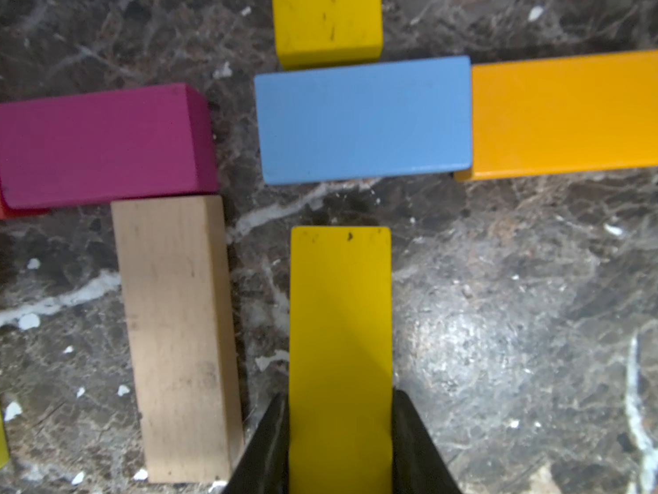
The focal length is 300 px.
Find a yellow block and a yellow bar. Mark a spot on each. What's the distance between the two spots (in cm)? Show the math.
Yellow block: pixel (339, 384), depth: about 8.3 cm
Yellow bar: pixel (327, 13), depth: about 8.0 cm
Gap in the image plane: about 9.6 cm
Depth gap = 8.3 - 8.0 = 0.3 cm
Total distance = sqrt(gap in the image plane^2 + depth gap^2) = sqrt(9.6^2 + 0.3^2) = 9.6 cm
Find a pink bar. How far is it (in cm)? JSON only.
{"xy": [104, 147], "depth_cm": 8.6}
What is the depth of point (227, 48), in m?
0.096
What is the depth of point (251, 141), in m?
0.099
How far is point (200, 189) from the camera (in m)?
0.089
